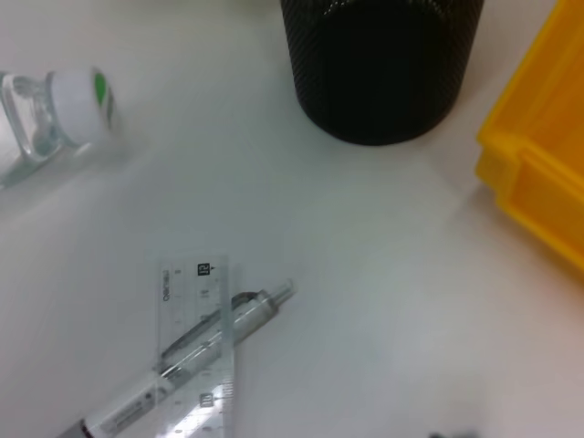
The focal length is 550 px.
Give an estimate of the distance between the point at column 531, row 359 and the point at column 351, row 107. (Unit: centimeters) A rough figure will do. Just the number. 12
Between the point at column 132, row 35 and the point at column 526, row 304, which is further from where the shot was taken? point at column 132, row 35
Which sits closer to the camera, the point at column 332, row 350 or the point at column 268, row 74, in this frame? point at column 332, row 350
